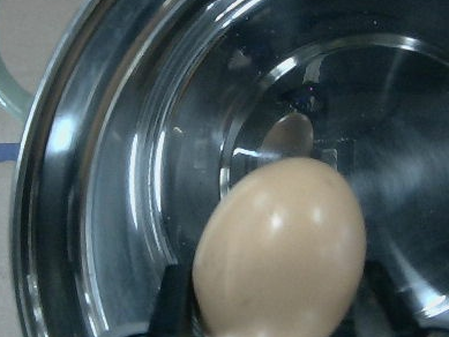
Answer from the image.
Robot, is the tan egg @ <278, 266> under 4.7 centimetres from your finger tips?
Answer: yes
